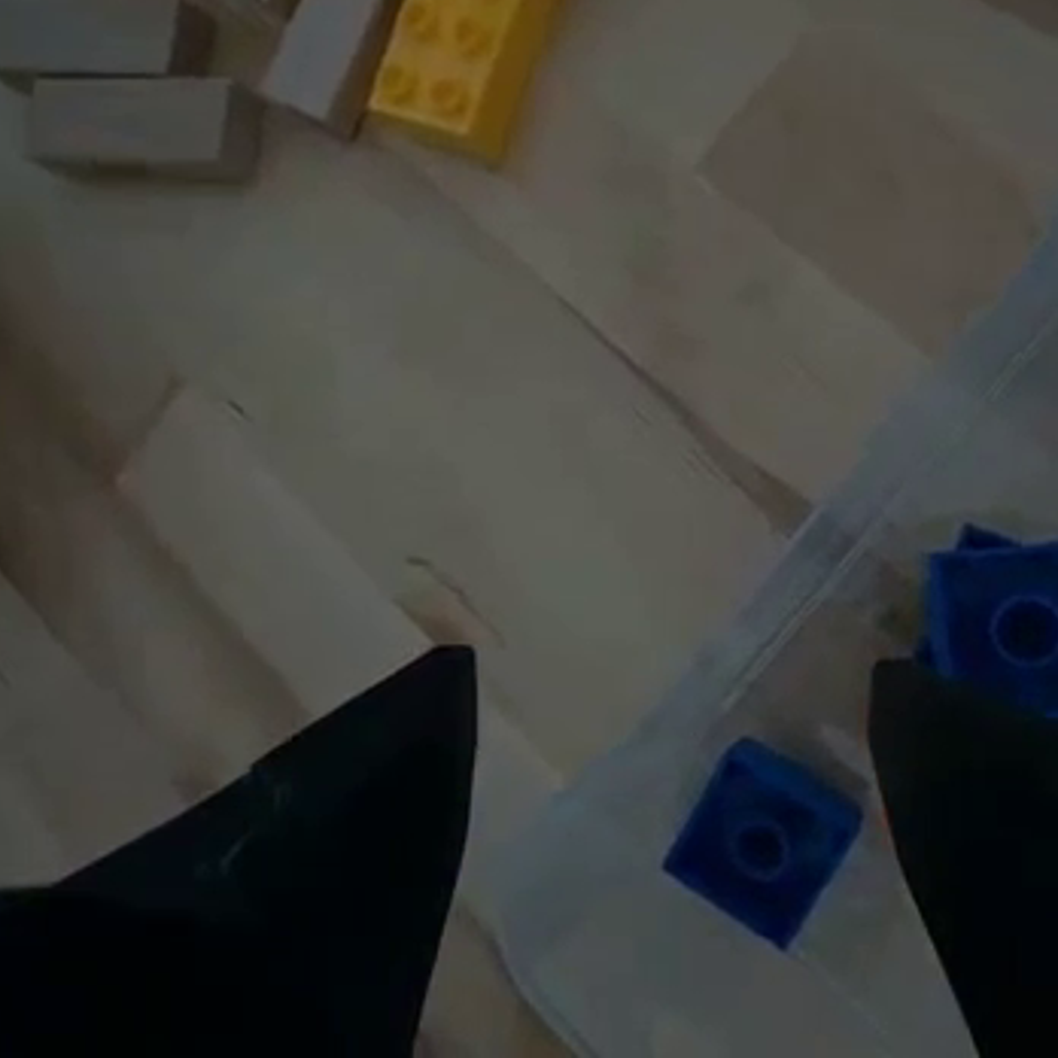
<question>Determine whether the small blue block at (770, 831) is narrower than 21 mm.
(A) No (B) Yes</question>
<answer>(A) No</answer>
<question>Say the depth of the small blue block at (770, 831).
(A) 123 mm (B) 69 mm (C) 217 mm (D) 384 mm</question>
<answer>(C) 217 mm</answer>
